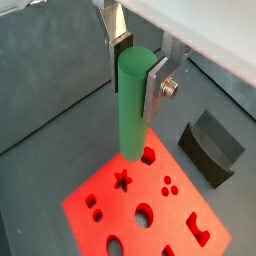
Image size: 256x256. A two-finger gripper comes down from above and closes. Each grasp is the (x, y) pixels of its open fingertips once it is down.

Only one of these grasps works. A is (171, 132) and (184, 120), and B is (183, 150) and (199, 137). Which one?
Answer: B

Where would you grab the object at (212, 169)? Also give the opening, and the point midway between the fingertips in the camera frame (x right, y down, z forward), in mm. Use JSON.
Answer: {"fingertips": [[175, 138], [202, 142]], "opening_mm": 65, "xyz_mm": [157, 21, 383]}

